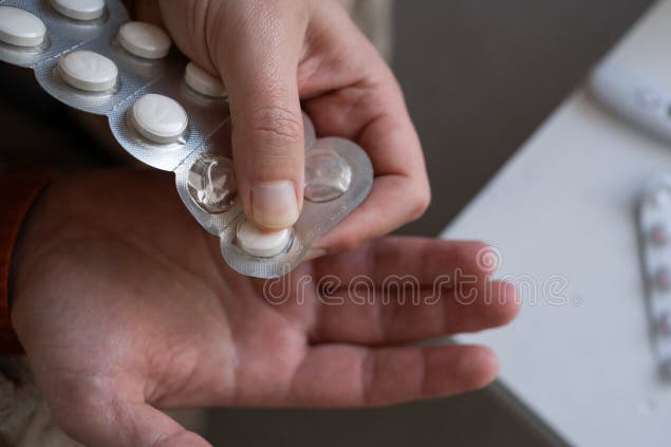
> How far is the point at (11, 417) from the round white tablet at (88, 71) (millimetres)?
~110 mm
> Give me the range from the camera to the round white tablet at (88, 71). [millimetres]
~298 mm
> Need depth of the point at (454, 382) from the camera. [millimetres]
~329 mm
> Checking: how far is the point at (579, 410) from my camera right now (millimetres)?
~342 mm
> Range to the point at (11, 417) (millimetres)?
~312 mm
> How far is the point at (103, 321) from me, looking through this camera (millimetres)?
~300 mm
